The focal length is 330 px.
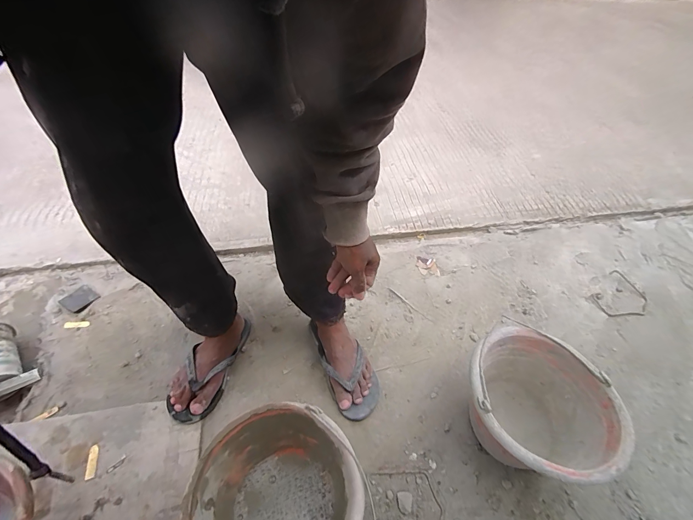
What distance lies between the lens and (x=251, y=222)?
104.1 cm

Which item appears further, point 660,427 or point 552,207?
point 552,207

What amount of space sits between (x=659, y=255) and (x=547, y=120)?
0.938 metres

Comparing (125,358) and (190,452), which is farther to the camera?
(125,358)

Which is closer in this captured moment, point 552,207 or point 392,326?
point 392,326

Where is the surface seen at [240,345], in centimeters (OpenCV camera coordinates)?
(-24.2, 19.7, 76.1)

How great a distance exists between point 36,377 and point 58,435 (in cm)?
17.3

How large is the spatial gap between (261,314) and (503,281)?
66.1 cm

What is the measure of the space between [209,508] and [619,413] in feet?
2.132

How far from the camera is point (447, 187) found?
1200mm

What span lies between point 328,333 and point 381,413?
0.630 feet

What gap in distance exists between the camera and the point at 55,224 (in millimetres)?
1016

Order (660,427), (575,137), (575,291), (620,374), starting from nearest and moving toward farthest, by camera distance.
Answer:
(660,427) < (620,374) < (575,291) < (575,137)

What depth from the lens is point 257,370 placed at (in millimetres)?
731

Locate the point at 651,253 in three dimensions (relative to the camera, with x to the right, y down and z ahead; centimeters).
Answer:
(92.9, -2.1, 101.2)

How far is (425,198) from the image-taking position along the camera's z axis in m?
1.153

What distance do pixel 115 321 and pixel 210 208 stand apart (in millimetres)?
435

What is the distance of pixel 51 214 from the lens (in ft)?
3.416

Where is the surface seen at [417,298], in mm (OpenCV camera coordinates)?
(188, 101, 882)

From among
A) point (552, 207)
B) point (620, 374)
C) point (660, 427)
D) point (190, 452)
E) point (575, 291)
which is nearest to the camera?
point (190, 452)

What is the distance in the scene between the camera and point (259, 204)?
1.102m

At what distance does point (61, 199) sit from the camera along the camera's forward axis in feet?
3.629

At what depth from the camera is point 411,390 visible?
707 mm
